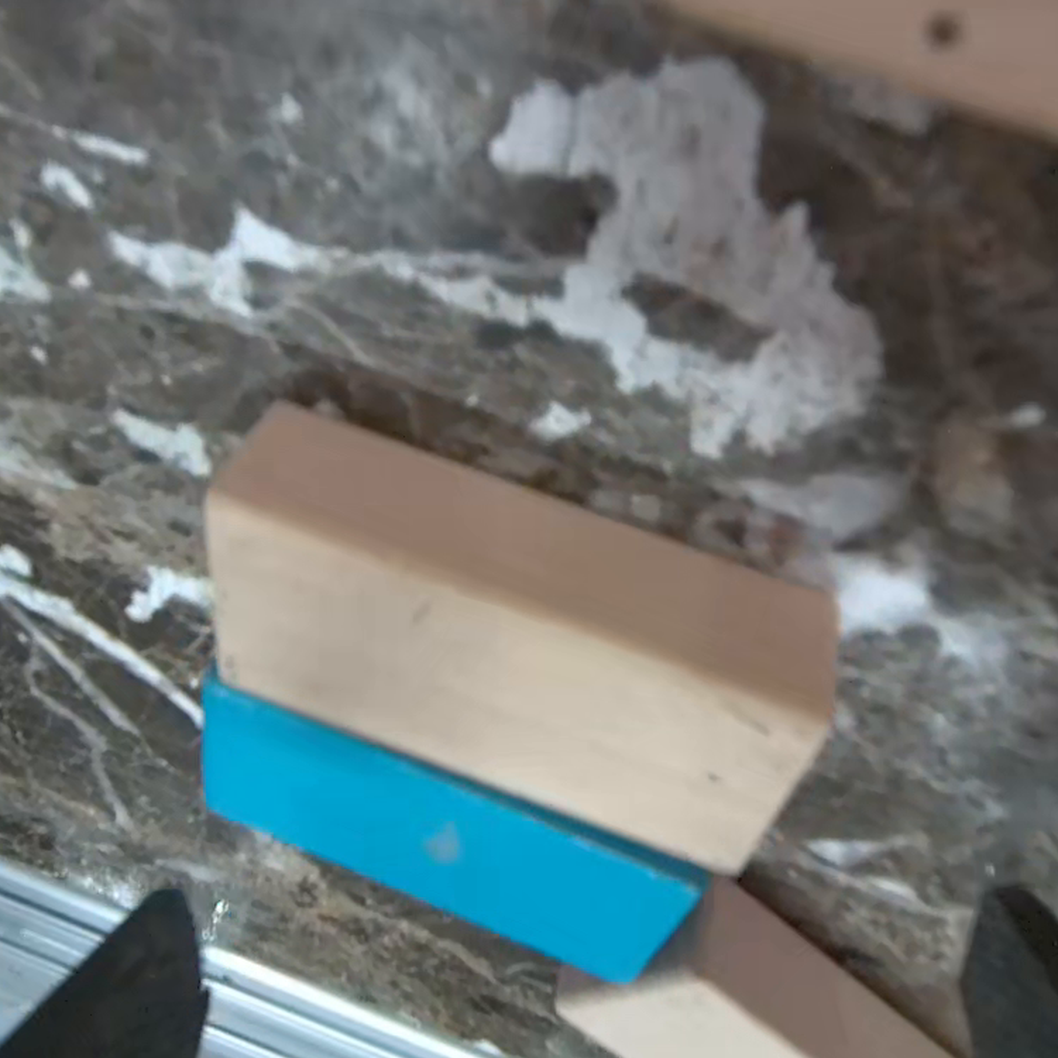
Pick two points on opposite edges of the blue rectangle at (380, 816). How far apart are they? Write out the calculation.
True size: about 5.9 cm
Edges: (204, 746), (672, 932)
Apparent size = sqrt((672 - 204)^2 + (932 - 746)^2) = 504 px
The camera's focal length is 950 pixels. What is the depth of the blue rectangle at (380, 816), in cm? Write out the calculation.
Depth = focal length * true size / apparent size = 950 * 5.9 / 504 = 11.1 cm
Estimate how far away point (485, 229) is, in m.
0.080
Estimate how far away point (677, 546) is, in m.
0.093
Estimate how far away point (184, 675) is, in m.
0.136
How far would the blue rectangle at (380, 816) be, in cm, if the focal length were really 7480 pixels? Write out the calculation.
Depth = focal length * true size / apparent size = 7480 * 5.9 / 504 = 87.6 cm
